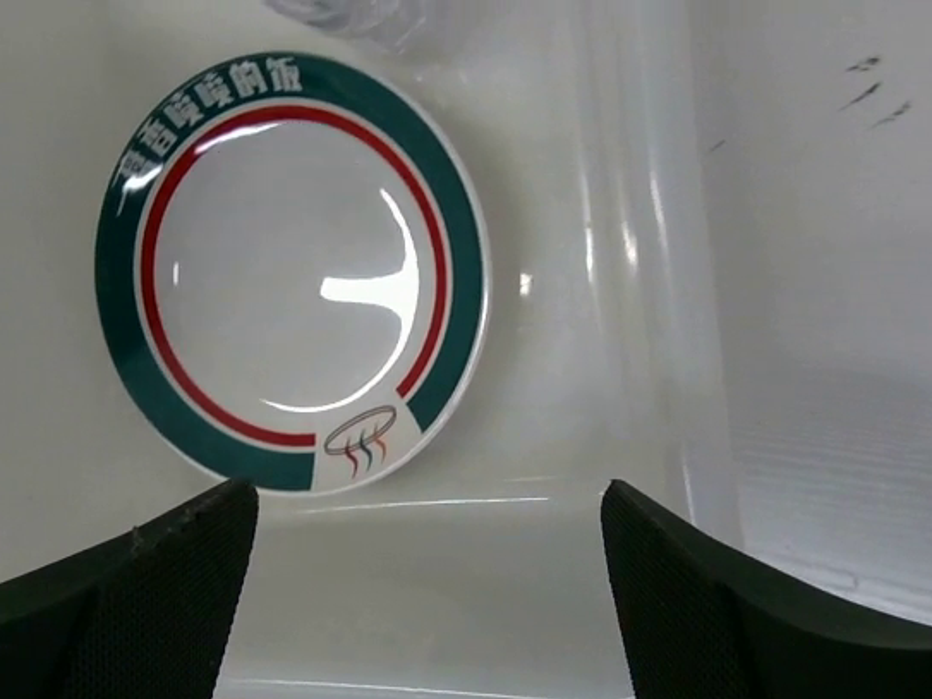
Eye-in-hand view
The along-axis distance from the fingertips to the plate at column 294, row 270 works out to 18.0 centimeters.
The left/right displacement of the plate at column 294, row 270 relative to the tool tip is 7.3 centimeters left.
